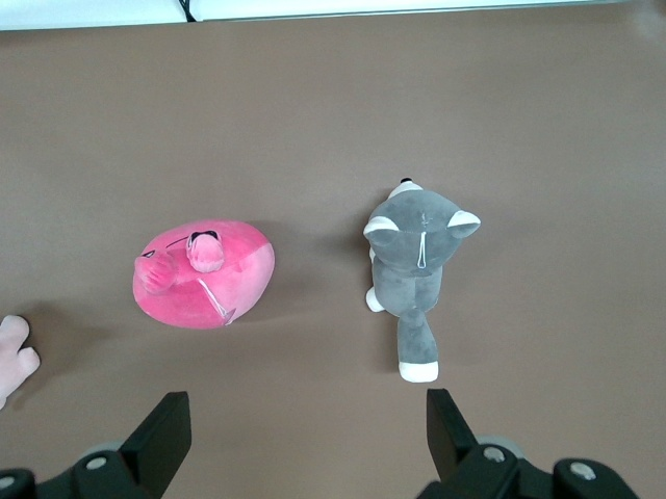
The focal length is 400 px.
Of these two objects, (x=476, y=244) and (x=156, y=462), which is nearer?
(x=156, y=462)

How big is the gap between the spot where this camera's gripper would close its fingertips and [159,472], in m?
0.060

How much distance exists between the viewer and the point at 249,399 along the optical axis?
2.096ft

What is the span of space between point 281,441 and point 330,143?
1.572ft

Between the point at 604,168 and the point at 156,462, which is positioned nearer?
the point at 156,462

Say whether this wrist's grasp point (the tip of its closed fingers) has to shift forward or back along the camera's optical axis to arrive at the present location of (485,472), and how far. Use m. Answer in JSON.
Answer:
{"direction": "back", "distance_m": 0.067}

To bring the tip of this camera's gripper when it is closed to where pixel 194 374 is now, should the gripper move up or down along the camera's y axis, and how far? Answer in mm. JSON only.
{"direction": "down", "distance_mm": 136}

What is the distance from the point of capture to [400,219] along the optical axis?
0.477m

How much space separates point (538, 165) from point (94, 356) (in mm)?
763

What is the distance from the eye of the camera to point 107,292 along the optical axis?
0.624 metres

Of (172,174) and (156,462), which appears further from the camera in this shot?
(172,174)

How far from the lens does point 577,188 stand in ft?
2.095

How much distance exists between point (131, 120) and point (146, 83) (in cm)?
6.0

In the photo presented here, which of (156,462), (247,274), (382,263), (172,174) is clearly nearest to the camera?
(156,462)

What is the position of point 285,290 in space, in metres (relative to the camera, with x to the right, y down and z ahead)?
(-0.078, 0.062, 0.633)

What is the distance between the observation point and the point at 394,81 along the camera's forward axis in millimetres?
623

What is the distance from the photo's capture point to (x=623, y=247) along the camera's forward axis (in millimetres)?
645

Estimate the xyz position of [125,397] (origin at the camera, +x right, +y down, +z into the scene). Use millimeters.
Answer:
(-332, 232, 632)

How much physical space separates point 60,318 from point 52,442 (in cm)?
19.8

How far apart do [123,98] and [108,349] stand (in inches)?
15.42

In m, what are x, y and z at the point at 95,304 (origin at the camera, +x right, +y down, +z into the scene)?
(-0.375, 0.083, 0.624)

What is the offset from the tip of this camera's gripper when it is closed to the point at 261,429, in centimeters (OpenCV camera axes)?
(-10.7, 22.7, 47.8)

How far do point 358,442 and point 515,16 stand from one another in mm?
721

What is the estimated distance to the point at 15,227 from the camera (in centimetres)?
61.5

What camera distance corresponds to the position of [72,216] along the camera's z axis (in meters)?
0.617

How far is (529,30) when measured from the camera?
2.054 feet

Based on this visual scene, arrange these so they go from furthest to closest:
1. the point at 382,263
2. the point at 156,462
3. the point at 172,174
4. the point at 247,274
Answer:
the point at 172,174 → the point at 382,263 → the point at 247,274 → the point at 156,462
